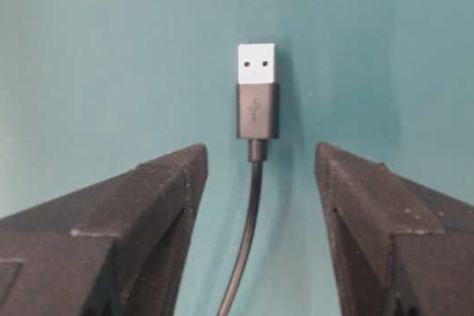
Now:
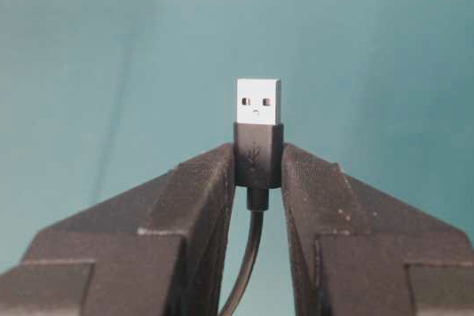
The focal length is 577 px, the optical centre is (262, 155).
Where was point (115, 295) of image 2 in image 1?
on the gripper
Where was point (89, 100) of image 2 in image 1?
[196, 92]
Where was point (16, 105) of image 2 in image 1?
[110, 117]
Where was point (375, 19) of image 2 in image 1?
out of view
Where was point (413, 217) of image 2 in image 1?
on the gripper
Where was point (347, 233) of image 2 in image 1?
on the gripper
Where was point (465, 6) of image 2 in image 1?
out of view
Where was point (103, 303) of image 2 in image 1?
on the gripper
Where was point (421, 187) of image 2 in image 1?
out of view
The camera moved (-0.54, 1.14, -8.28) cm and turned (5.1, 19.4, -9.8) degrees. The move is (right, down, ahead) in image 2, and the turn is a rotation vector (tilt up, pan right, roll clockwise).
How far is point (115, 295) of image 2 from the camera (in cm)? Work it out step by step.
In image 1: it moves with the camera, so can't triangulate
Depth by eye ~ 6.9 cm
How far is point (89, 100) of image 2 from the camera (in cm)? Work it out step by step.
In image 1: (196, 92)
Lens distortion: small
Corrected for the turn = (196, 92) rotated by (-5.1, -19.4, 9.8) degrees = (-7, 111)
Parallax in x = -7 - 89 = -96 px
Pixels from centre = -7 - 262 = -269 px
Depth = (focal length * move right - pixels from centre * move ahead) / parallax = (577 * (-0.54) - (-269) * (-8.28)) / (-96) = (-311.58 - 2227.32) / (-96) = -2538.9 / (-96) = 26.4 cm
